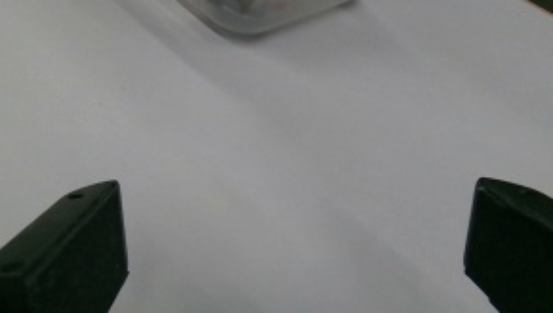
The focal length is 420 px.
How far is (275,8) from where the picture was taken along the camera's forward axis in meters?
0.22

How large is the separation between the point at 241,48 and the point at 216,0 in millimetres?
26

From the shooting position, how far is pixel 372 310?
0.460 feet

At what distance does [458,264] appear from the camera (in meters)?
0.16

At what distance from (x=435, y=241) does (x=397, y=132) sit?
0.199ft

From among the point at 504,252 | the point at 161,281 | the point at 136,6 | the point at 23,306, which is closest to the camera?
the point at 23,306

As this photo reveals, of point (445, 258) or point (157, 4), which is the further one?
point (157, 4)

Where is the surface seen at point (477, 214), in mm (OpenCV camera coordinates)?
(45, 13, 93)

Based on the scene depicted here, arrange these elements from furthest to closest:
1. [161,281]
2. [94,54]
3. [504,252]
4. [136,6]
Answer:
1. [136,6]
2. [94,54]
3. [161,281]
4. [504,252]

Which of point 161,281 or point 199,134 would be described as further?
point 199,134

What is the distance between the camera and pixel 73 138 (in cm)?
15.4

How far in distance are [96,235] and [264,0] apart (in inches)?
6.25

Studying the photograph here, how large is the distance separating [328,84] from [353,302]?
0.12 metres

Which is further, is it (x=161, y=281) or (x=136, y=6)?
(x=136, y=6)

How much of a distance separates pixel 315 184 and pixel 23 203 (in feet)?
0.35

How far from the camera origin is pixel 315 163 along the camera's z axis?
17.8 cm

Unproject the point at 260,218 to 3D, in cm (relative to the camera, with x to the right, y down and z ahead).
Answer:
(-0.6, 2.3, 15.2)

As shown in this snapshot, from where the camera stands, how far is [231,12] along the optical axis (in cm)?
20.7

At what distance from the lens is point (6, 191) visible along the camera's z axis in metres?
0.13

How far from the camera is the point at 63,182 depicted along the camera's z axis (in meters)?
0.14

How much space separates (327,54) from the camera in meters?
0.24

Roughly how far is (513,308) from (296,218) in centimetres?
8.4

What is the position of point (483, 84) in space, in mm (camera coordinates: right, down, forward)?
(126, -44, 259)
